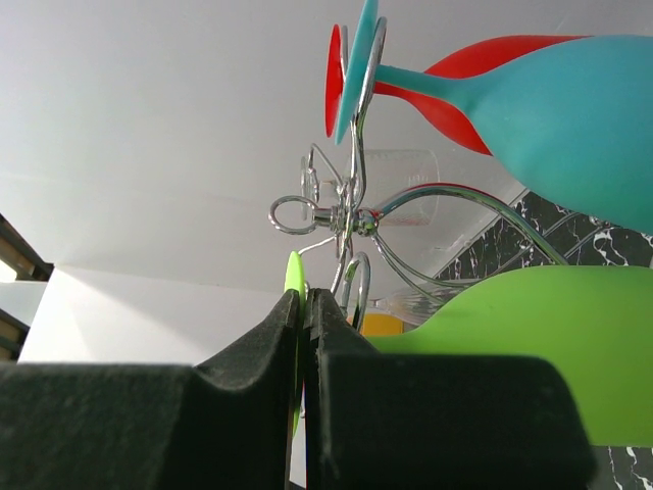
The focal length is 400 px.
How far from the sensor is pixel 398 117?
0.552m

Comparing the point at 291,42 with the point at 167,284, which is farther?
the point at 167,284

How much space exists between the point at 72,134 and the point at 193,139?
7.77 inches

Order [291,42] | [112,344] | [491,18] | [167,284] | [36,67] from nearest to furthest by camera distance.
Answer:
[491,18] → [291,42] → [36,67] → [112,344] → [167,284]

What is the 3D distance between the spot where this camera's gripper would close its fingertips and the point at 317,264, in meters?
0.832

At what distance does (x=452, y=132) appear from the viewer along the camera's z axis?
274mm

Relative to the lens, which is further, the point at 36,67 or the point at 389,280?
the point at 389,280

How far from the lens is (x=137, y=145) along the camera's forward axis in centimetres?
64.6

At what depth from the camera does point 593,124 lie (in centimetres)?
15.7

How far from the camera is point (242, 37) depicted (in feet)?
1.533

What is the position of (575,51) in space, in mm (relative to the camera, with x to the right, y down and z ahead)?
(102, -80, 162)

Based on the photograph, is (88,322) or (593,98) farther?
(88,322)

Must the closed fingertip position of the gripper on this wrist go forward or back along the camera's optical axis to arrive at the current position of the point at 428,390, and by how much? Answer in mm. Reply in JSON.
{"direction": "back", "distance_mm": 117}

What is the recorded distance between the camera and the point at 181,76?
1.718 ft

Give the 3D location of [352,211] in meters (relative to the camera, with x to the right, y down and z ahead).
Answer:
(0.016, -0.024, 0.257)

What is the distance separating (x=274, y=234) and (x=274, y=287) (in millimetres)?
288

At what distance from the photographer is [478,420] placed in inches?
1.24

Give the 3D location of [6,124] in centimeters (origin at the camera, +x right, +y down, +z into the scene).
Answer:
(-50.6, -19.7, 62.6)

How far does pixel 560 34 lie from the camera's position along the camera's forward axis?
1.394ft

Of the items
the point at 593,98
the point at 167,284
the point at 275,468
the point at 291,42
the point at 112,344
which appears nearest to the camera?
the point at 275,468

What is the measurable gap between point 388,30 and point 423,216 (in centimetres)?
23.5

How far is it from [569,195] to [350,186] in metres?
0.125

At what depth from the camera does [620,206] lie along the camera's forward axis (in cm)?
17.1

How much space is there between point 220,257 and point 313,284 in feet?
0.840

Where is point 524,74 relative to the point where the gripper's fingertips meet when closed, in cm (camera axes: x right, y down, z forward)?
(9.2, -9.1, 2.0)

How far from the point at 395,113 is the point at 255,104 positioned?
0.193 metres

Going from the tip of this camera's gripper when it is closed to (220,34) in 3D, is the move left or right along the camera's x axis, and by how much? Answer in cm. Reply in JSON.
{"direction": "left", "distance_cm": 11.6}
